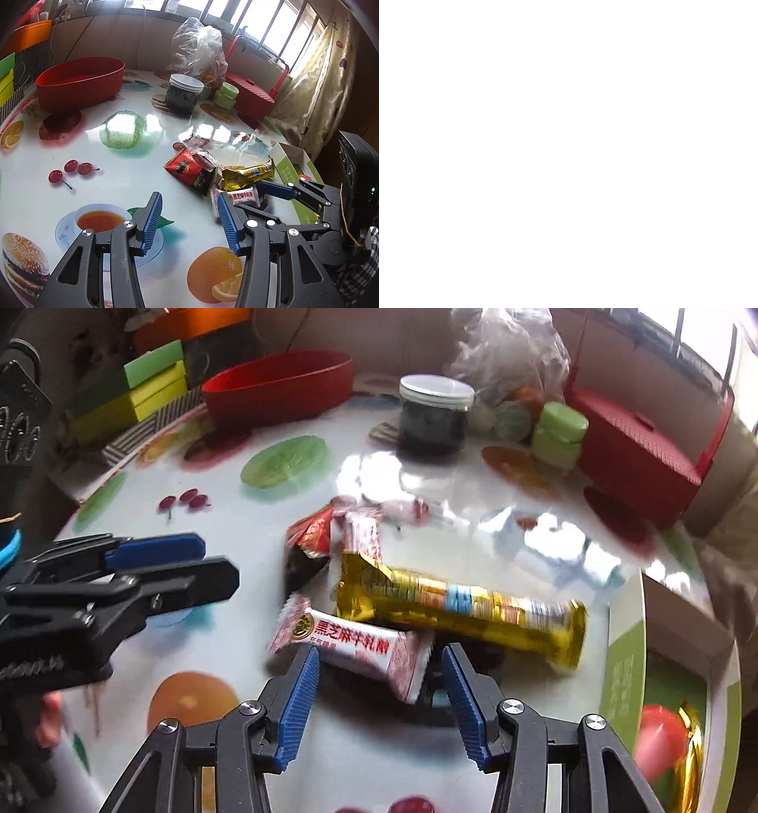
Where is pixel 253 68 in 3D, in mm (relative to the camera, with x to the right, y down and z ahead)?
(285, -393, 501)

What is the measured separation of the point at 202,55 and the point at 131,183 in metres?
0.323

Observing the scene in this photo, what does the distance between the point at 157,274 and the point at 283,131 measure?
73.2cm

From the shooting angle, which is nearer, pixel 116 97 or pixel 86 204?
pixel 86 204

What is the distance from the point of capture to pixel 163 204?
0.147 metres

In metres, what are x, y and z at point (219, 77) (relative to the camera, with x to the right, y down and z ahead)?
(0.085, -0.224, 0.348)

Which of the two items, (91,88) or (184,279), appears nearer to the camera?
(184,279)

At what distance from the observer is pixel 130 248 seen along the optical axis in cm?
6.3

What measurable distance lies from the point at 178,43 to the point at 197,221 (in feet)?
1.341

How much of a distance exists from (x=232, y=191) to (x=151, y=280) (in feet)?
0.432

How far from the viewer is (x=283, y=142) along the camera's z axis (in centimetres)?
37.8

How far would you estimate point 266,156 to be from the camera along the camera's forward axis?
28.0 cm

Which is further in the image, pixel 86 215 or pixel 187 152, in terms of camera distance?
pixel 187 152

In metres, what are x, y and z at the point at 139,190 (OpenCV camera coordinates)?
(-0.053, 0.034, 0.148)

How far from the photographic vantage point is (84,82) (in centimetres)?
16.5

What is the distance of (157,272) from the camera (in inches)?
3.90

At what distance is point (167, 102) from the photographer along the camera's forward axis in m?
0.276

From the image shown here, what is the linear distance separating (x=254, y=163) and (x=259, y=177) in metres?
0.063

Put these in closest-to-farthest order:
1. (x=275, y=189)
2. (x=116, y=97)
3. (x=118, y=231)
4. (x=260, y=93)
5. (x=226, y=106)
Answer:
(x=118, y=231) < (x=275, y=189) < (x=116, y=97) < (x=226, y=106) < (x=260, y=93)

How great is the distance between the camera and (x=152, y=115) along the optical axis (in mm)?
243

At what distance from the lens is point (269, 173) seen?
8.07 inches

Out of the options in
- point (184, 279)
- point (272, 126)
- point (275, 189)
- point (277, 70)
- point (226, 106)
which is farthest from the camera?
point (277, 70)

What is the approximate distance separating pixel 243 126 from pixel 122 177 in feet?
0.969
